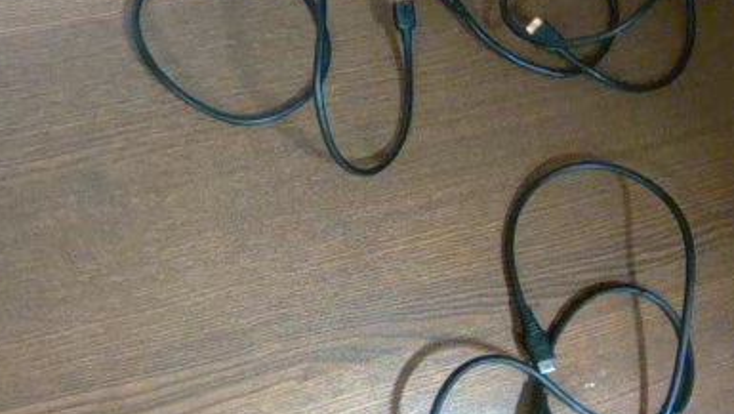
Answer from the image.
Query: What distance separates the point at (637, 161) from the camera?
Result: approx. 508 mm
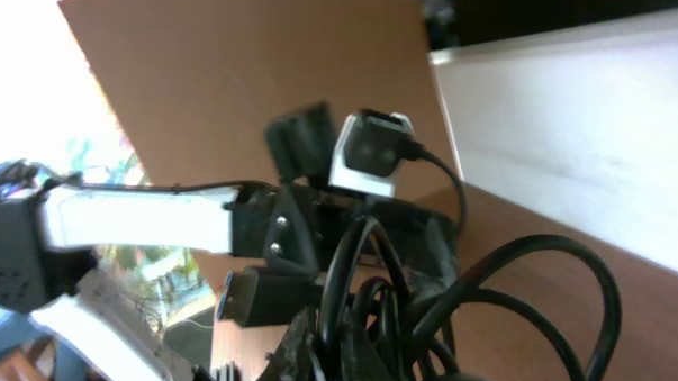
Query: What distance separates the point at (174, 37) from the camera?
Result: approx. 830 mm
